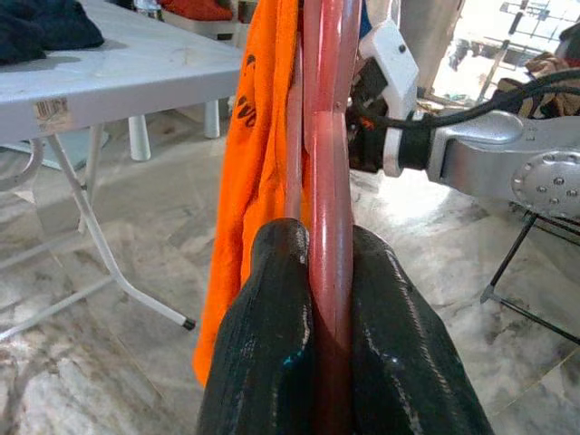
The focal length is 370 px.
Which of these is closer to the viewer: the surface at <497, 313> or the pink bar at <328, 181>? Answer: The pink bar at <328, 181>.
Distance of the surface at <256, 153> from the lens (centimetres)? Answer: Close to 14.4 centimetres.
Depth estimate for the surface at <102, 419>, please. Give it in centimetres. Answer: Its depth is about 82.1 centimetres.
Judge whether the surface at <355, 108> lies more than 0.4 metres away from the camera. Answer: no
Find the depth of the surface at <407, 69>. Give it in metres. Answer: 0.279 metres from the camera.
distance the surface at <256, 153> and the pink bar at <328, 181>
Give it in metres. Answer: Straight line: 0.073 metres.
